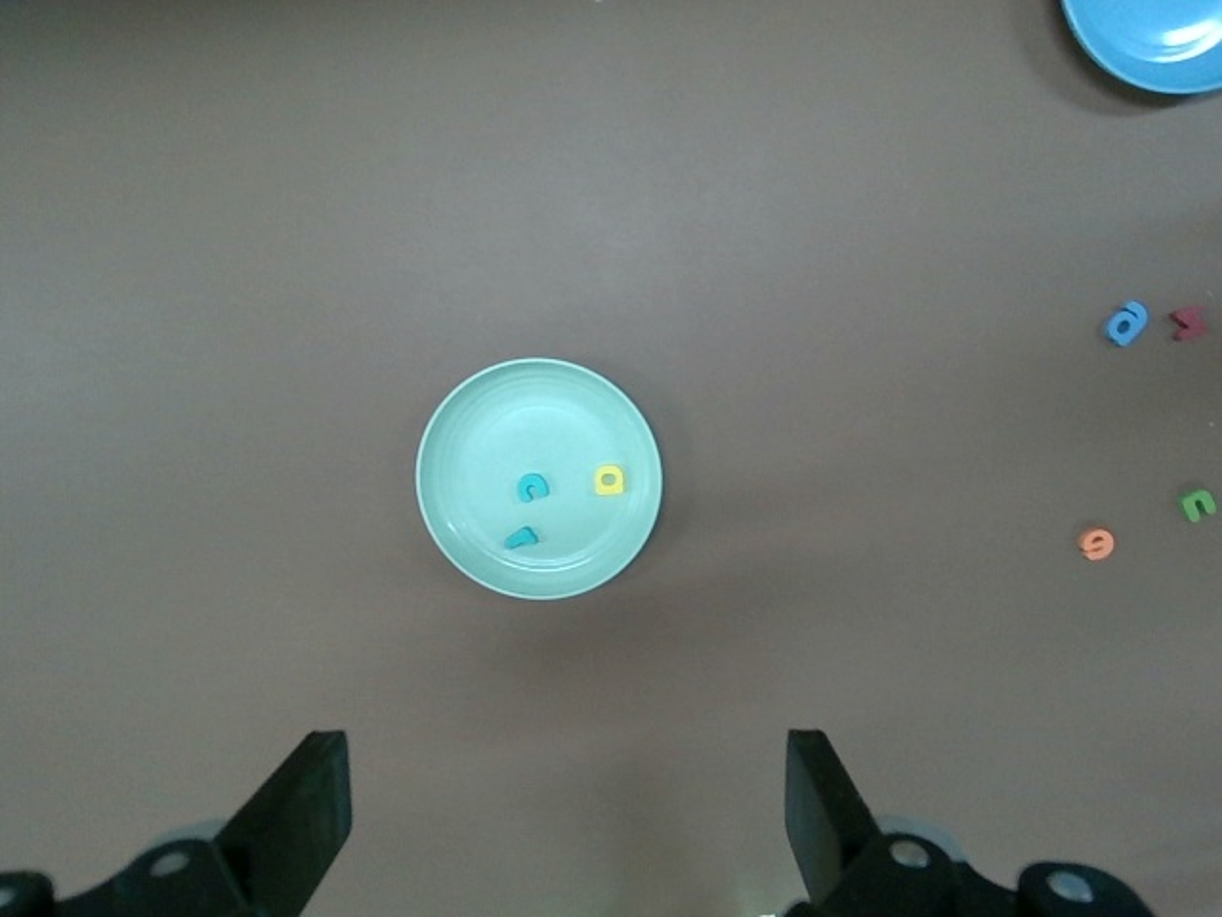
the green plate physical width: 8 in
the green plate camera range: 24 in
